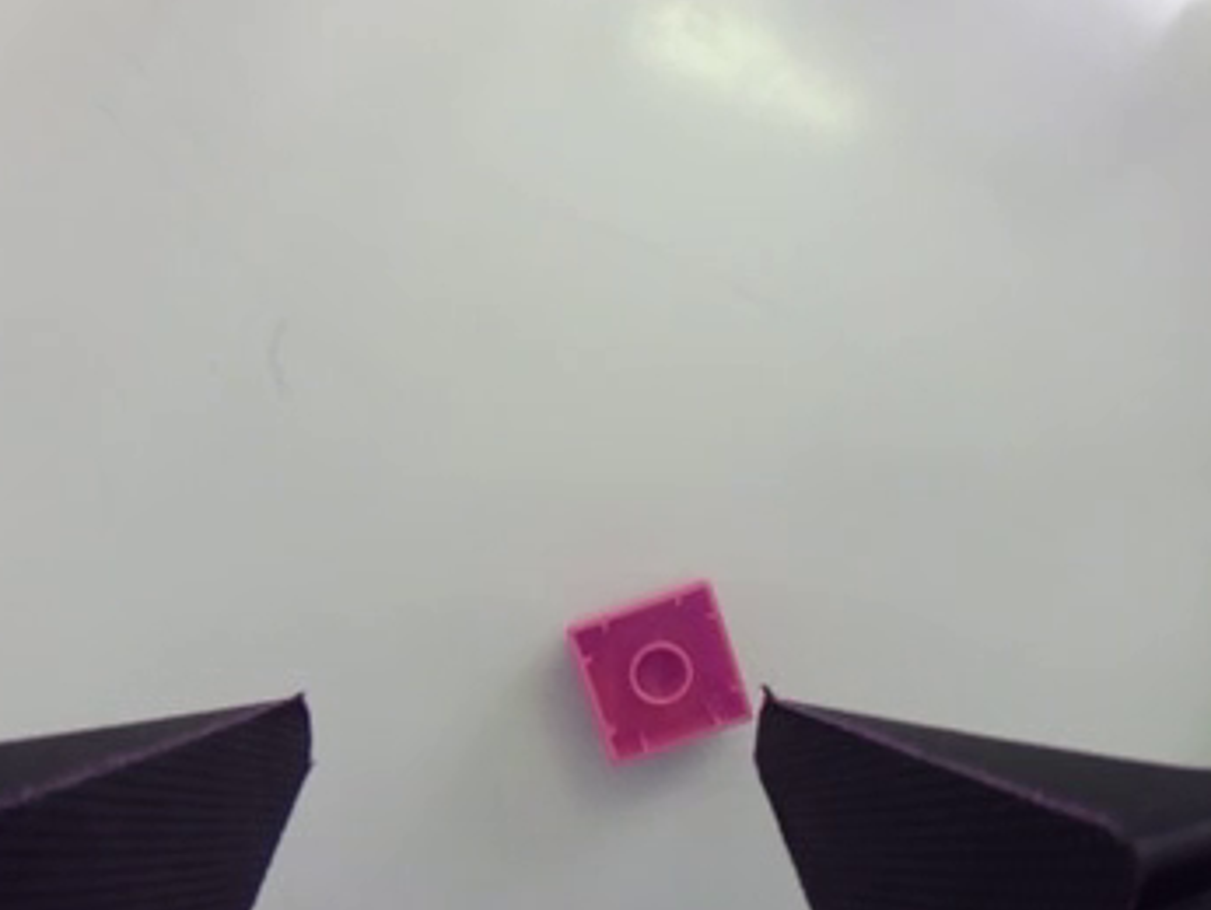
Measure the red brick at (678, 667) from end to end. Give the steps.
Physical size ≈ 3.3 cm
Edge pixels: (586, 698), (732, 649)
Apparent size = √((732 − 586)² + (698 − 649)²) = 154 px
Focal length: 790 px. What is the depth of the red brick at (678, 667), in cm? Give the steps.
Depth = focal length × physical size ÷ apparent size = 790 × 3.3 ÷ 154 = 16.9 cm
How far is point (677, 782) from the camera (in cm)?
18.3
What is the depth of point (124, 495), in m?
0.198
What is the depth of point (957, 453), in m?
0.181
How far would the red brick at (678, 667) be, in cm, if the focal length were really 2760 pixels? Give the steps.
Depth = focal length × physical size ÷ apparent size = 2760 × 3.3 ÷ 154 = 59.1 cm
